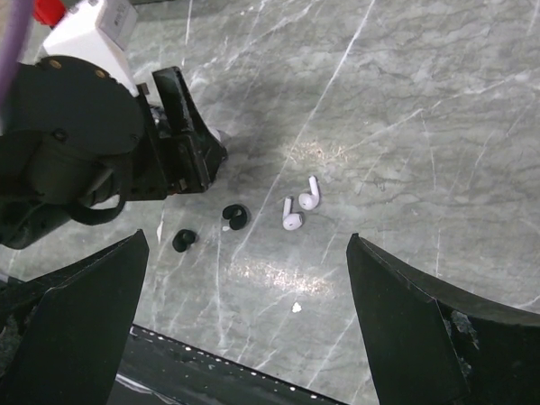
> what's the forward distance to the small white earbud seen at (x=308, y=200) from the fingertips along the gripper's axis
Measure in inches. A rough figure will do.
5 inches more.
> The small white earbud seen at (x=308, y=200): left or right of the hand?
It's right for the small white earbud seen at (x=308, y=200).
